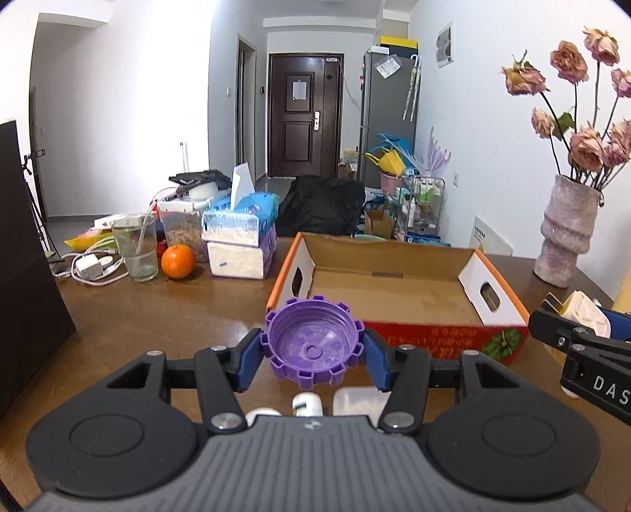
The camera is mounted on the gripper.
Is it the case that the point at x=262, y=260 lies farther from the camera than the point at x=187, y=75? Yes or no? No
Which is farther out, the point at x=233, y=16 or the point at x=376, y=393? point at x=233, y=16
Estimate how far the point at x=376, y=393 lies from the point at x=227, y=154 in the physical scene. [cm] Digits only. 325
